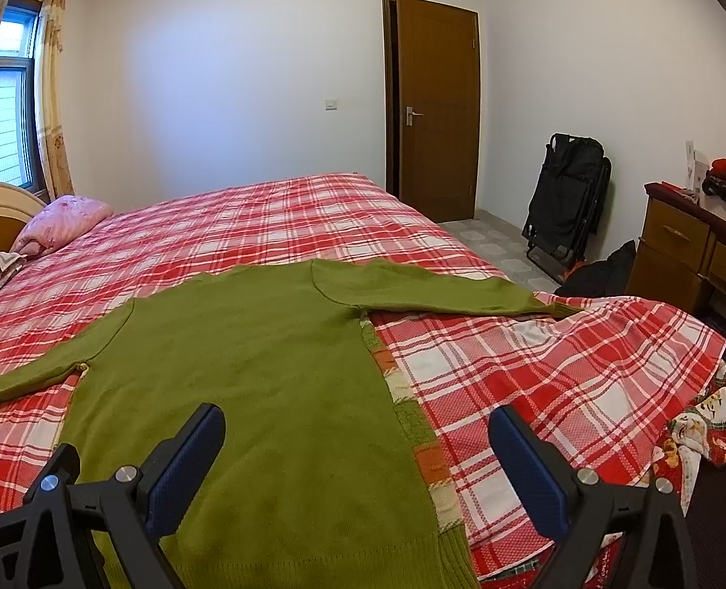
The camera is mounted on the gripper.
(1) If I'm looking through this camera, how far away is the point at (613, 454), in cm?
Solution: 19.4cm
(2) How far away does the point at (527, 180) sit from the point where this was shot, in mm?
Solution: 2186mm
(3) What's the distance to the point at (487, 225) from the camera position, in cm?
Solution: 272.8cm
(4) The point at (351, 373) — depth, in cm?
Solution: 33.4cm
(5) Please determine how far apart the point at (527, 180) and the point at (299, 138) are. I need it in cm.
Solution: 181.7cm
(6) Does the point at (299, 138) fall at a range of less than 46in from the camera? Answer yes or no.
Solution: No
